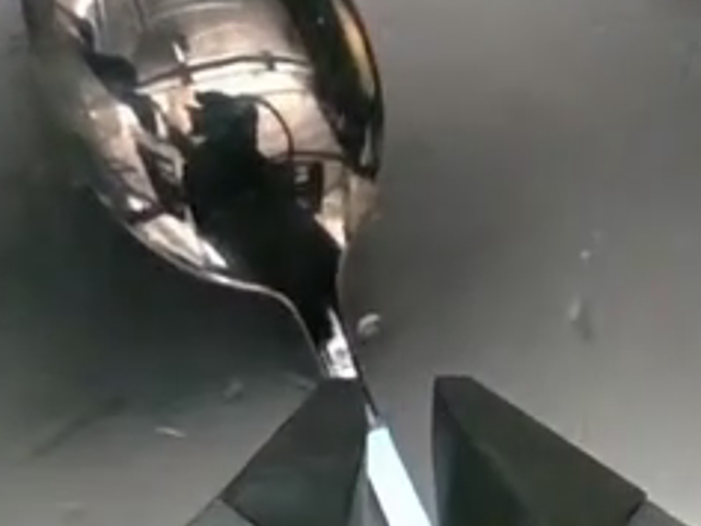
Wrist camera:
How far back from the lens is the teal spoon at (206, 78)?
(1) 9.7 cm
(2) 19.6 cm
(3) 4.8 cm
1
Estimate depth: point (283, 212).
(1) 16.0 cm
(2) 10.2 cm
2
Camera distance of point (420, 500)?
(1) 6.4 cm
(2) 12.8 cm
2
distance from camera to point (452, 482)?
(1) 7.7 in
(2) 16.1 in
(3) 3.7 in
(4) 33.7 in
3
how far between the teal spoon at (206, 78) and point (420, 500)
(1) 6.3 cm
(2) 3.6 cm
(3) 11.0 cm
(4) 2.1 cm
1
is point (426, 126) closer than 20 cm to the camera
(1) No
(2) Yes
2
